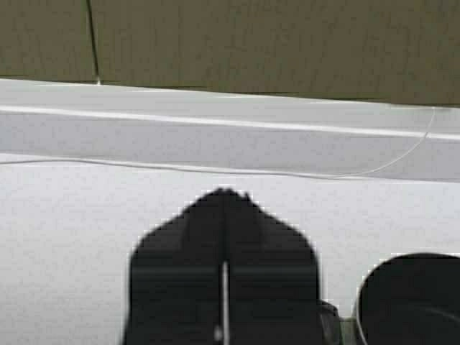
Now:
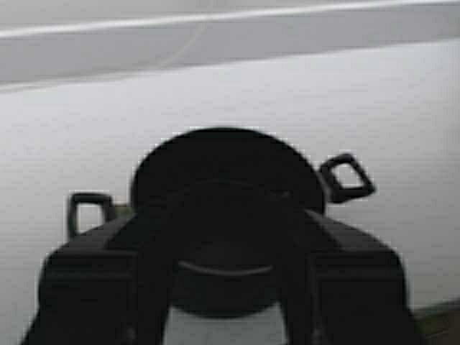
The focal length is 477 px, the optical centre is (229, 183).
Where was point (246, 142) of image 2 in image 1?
out of view
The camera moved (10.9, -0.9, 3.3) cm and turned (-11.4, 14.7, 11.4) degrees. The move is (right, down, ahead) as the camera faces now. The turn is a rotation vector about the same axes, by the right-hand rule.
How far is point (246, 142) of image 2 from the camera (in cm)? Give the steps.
In image 1: out of view, so can't triangulate
Depth by eye ≈ 57.4 cm
